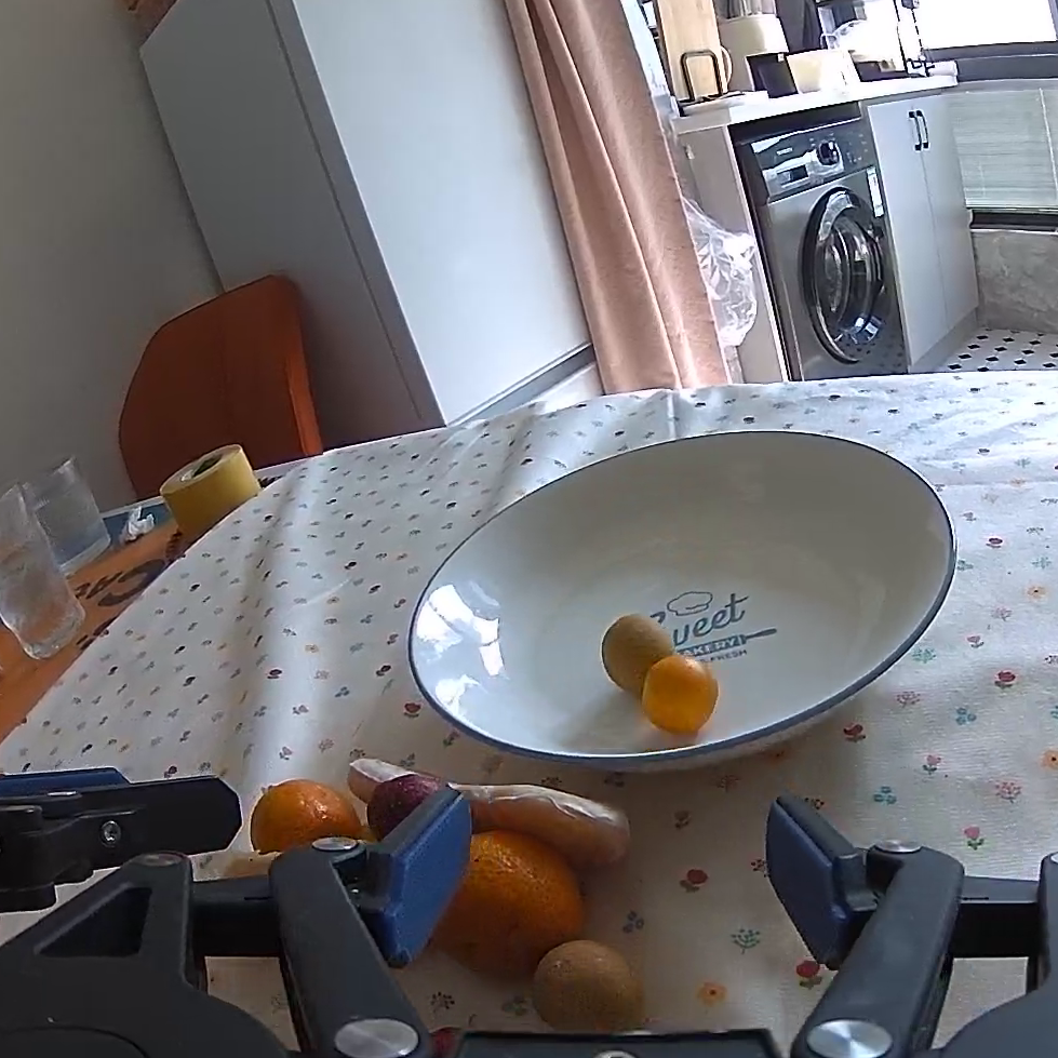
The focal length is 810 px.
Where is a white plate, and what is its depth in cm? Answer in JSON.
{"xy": [861, 505], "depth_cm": 31.5}
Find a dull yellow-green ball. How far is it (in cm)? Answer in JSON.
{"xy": [634, 650], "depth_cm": 27.0}
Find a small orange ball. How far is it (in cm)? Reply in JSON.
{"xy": [679, 694], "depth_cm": 25.2}
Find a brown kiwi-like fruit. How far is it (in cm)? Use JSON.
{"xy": [588, 986], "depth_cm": 18.3}
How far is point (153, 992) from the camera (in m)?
0.057
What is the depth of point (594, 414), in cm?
53.6
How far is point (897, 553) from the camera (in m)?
0.286
